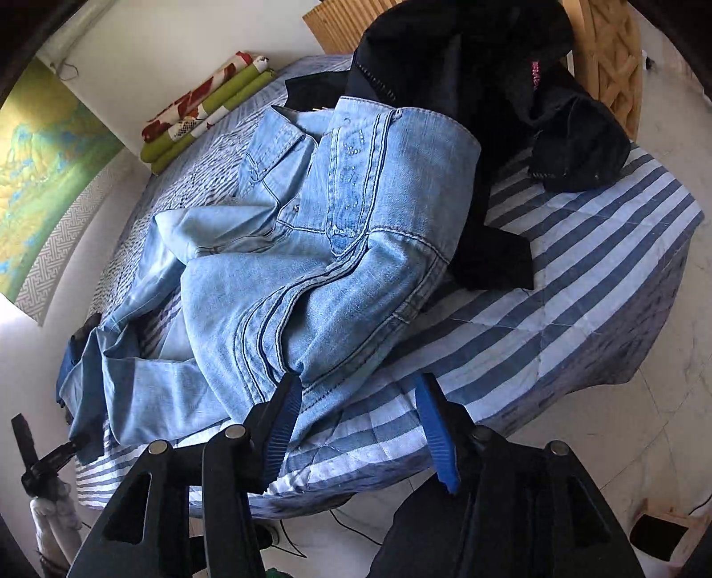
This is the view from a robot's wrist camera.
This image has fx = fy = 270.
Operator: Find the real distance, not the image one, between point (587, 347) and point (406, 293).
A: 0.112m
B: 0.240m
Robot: A: 0.112m
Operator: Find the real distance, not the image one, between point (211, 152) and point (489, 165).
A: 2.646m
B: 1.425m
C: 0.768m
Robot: C: 0.768m
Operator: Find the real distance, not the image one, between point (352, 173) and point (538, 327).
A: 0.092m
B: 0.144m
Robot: B: 0.144m
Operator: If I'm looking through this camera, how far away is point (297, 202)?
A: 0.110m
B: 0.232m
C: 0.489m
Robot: B: 0.232m
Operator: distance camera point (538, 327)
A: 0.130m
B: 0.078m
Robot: A: 0.130m
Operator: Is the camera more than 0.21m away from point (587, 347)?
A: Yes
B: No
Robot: B: No
